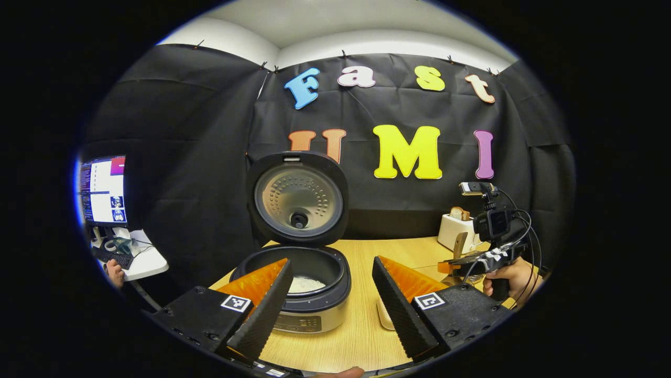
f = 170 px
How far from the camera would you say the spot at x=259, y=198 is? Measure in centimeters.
About 33 centimeters from the camera.
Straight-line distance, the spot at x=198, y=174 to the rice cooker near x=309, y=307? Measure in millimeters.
Best guess: 836 millimeters.
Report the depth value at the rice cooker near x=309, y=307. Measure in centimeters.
Around 16 centimeters.
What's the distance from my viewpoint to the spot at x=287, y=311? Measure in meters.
The depth is 0.15 meters.
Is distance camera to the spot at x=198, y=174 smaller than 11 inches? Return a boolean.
False
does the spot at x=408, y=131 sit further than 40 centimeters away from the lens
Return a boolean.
True
